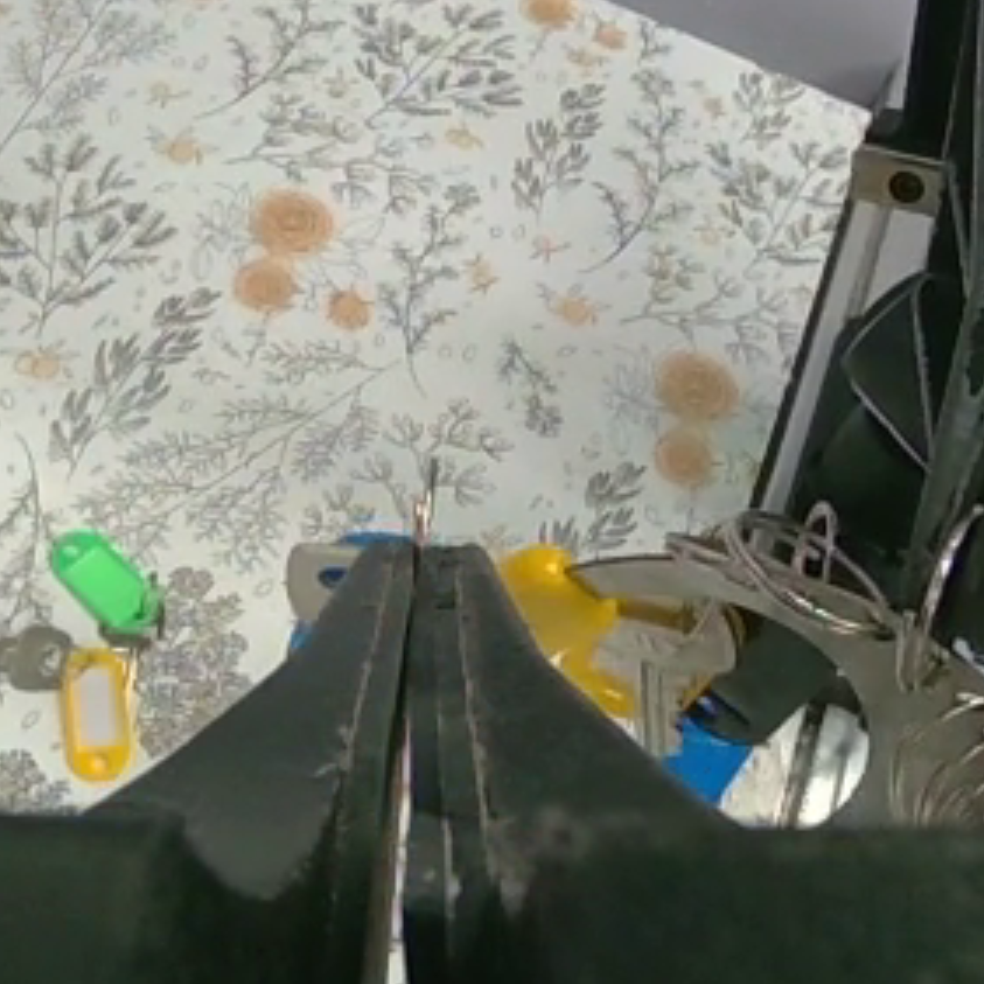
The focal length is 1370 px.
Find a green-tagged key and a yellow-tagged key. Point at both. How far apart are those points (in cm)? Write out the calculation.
Green-tagged key: at (92, 572), depth ~ 51.9 cm
Yellow-tagged key: at (92, 688), depth ~ 49.3 cm
Difference across the image ~ 3.9 cm
Depth difference = 51.9 - 49.3 = 2.6 cm
Distance = sqrt(difference across the image**2 + depth difference**2) = sqrt(3.9**2 + 2.6**2) = 4.7 cm
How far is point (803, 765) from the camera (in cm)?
52.9
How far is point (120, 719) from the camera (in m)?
0.490
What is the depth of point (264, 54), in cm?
70.0
